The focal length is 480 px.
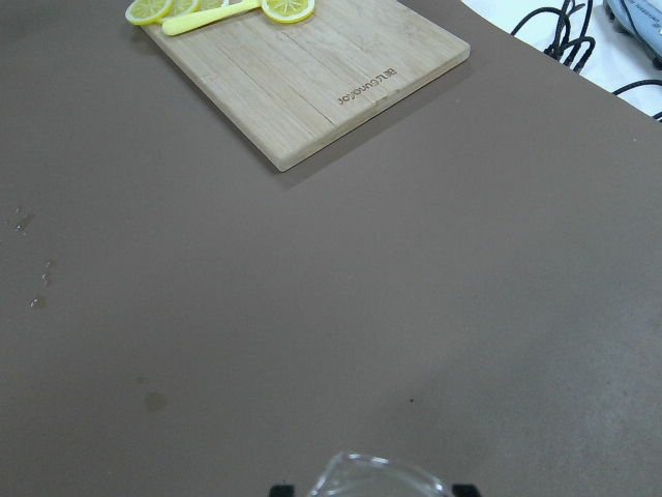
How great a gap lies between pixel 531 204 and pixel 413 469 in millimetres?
231

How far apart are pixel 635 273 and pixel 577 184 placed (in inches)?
3.51

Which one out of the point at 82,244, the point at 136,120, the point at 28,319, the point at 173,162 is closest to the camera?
the point at 28,319

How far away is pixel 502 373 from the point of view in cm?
32.4

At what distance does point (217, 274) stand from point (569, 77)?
1.283ft

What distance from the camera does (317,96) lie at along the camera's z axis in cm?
46.1

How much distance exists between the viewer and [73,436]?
1.059 feet

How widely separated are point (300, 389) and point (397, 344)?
0.075 metres

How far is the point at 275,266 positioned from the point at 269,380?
0.092 m

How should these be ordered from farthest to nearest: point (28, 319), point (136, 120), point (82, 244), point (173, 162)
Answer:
point (136, 120)
point (173, 162)
point (82, 244)
point (28, 319)

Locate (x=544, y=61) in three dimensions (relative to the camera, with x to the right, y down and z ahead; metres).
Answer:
(0.218, -0.190, 0.490)

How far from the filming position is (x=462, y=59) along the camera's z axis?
1.606 feet

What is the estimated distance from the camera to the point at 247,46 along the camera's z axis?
1.682 feet

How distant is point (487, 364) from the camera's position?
328 millimetres

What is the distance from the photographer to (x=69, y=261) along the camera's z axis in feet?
1.314

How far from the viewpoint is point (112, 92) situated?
51.6cm

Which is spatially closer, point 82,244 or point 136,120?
point 82,244

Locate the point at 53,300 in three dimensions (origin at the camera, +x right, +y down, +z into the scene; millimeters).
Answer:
(-223, 43, 381)

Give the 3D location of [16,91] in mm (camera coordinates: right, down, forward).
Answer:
(-352, -173, 531)

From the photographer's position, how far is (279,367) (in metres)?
0.339

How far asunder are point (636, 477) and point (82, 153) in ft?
1.704

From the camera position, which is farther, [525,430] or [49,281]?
[49,281]

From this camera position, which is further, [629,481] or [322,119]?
[322,119]
